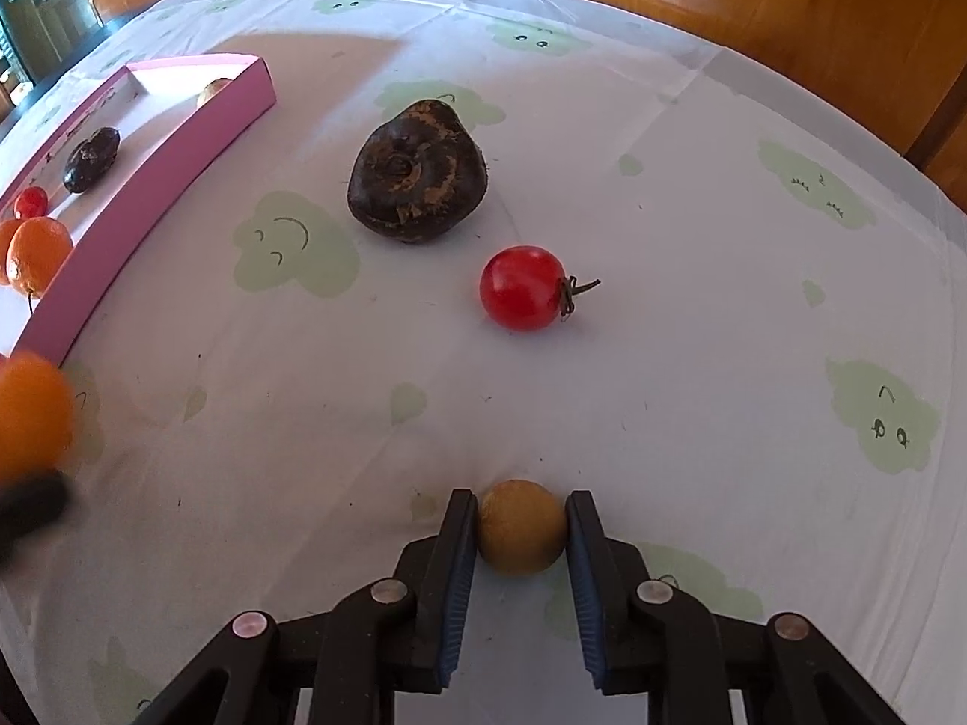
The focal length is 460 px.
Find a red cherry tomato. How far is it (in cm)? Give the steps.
Pixel: (522, 287)
Edge pixels: (485, 266), (569, 314)
Span in the image = sqrt((569 - 485)^2 + (314 - 266)^2) = 97 px
Actual span ≈ 2.9 cm
Distance from the camera = focal length * actual span / span in the image = 460 * 2.9 / 97 = 13.8 cm
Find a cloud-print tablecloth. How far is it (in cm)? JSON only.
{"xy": [754, 324], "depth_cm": 14.8}
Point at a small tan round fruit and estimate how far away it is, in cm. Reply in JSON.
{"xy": [522, 527], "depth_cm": 10.5}
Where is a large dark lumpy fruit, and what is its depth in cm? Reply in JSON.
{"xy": [418, 174], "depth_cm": 13.7}
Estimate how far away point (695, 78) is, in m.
0.207
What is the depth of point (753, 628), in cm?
6.9
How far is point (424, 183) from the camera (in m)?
0.135
